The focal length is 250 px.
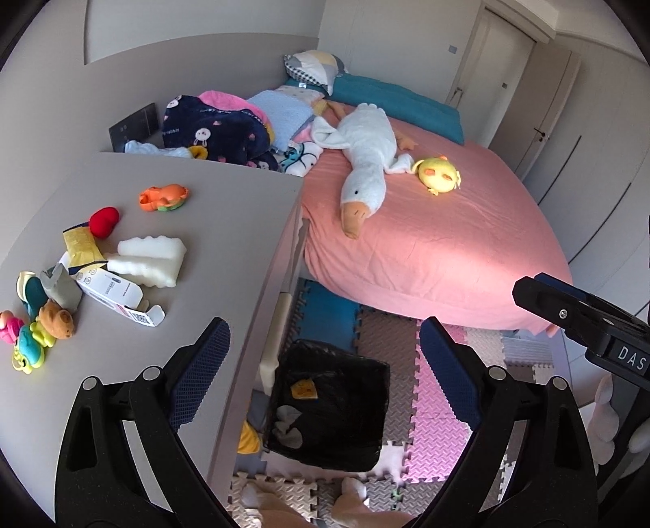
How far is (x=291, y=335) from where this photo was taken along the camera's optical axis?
0.970 metres

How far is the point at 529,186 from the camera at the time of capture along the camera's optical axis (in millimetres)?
1823

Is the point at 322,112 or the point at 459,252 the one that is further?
the point at 322,112

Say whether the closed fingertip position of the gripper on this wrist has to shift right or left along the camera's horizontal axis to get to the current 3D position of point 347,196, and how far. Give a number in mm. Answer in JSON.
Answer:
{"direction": "right", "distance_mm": 63}

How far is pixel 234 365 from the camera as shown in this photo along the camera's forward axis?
0.186 meters

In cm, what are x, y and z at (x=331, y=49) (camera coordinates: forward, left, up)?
(198.1, -5.5, 222.4)

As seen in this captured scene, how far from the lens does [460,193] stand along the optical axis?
3.420 feet

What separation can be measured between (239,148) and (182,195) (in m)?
0.286

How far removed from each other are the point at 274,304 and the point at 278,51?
1563 millimetres

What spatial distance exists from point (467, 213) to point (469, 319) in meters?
0.496

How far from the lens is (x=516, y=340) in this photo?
112.7 cm

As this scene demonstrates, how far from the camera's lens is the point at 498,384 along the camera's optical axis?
6.0cm

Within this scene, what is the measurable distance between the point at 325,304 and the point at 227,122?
2.691 feet

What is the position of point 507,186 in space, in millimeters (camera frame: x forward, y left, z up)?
(1291, -1200, 475)

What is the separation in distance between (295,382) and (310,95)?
1488 mm

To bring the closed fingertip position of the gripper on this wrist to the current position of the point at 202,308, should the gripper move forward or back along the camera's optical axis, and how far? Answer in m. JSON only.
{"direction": "forward", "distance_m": 0.079}

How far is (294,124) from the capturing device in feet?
2.682

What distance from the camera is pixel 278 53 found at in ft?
3.745

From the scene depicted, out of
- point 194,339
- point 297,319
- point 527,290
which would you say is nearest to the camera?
point 527,290

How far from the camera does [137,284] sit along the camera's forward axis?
19.1 cm

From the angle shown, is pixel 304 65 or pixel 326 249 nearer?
pixel 326 249

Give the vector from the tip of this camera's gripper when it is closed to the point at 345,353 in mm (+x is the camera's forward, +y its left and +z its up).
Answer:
(626, -62, -268)

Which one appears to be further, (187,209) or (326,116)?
(326,116)

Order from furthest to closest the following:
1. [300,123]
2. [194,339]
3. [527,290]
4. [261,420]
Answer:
[300,123] > [261,420] > [194,339] > [527,290]

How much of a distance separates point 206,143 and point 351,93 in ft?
4.604

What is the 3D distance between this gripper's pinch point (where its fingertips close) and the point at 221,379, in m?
0.116

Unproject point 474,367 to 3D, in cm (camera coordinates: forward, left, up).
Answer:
(7.1, -5.2, -3.8)
